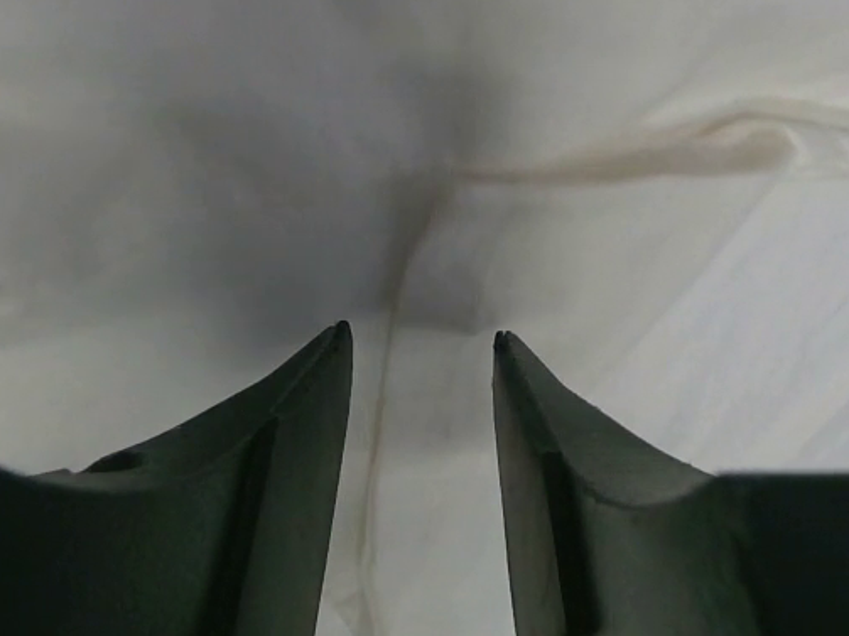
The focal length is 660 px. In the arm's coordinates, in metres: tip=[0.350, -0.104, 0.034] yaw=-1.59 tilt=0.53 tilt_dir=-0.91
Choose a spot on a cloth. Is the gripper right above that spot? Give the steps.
Cloth: at (670, 142)
Where the gripper would land: (394, 302)
Error right in the image ≈ 0.074 m
Error up in the image ≈ 0.031 m
Image right, in the arm's axes = (cos(yaw), sin(yaw)) = (cos(-1.59), sin(-1.59)) = (-0.019, -1.000)
Image up, in the arm's axes = (-sin(yaw), cos(yaw)) = (1.000, -0.019)
Move = error right · image right + error up · image up = 0.074 · (-0.019, -1.000) + 0.031 · (1.000, -0.019) = (0.030, -0.075) m
Goal = tip + move = (0.350, -0.104) + (0.030, -0.075) = (0.380, -0.179) m
Distance to move = √(0.030² + (-0.075)²) = 0.081 m
Lined up (within 0.02 m)? 0.081 ≥ 0.02, so no
